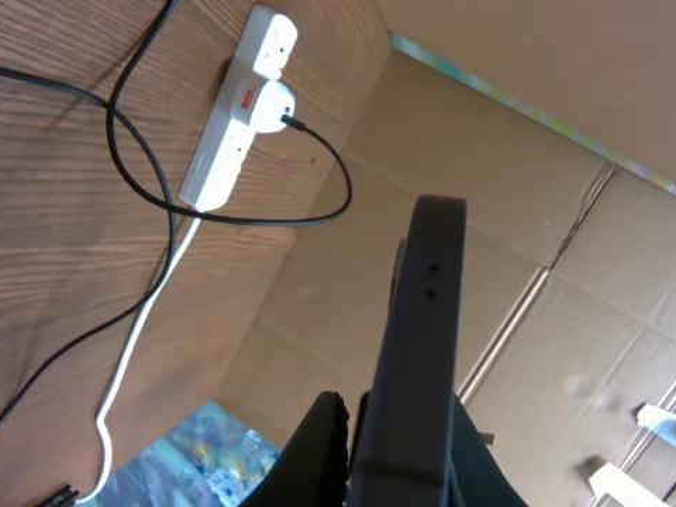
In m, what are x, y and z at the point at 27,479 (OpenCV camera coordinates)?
(-0.333, 0.244, 0.509)

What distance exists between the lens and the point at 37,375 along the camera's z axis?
0.418 m

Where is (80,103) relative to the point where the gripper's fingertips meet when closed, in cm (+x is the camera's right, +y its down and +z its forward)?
(-17.7, -13.5, 22.2)

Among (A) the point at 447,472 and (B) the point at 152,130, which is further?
(B) the point at 152,130

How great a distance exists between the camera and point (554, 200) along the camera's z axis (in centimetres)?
78.8

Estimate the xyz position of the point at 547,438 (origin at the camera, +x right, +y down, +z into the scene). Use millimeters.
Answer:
(388, 344, 821)

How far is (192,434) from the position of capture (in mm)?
1032

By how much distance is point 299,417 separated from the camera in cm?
94.8

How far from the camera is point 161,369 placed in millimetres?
670

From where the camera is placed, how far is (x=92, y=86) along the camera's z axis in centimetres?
31.8

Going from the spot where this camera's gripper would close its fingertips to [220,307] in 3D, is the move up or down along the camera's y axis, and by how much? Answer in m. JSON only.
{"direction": "down", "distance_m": 0.053}

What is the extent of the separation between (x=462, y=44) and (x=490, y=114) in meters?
0.184

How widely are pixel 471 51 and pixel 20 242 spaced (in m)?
0.615

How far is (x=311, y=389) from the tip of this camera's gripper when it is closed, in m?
0.877

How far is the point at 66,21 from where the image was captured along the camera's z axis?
278mm

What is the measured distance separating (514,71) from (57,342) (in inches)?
25.60

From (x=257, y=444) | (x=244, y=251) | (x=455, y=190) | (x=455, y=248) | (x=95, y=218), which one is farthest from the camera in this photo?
(x=257, y=444)

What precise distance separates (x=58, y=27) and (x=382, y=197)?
0.642 metres

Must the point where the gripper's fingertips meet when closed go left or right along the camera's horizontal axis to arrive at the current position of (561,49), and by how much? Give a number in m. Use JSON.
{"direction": "right", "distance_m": 0.250}

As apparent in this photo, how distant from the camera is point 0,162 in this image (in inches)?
11.43

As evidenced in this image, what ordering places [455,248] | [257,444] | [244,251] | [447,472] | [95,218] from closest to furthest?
[447,472], [455,248], [95,218], [244,251], [257,444]

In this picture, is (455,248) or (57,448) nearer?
(455,248)

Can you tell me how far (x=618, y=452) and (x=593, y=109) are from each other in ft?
1.994

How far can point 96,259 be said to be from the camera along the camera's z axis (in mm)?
417

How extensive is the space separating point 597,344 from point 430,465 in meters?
0.861

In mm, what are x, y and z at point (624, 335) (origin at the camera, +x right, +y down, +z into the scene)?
(505, 145, 772)
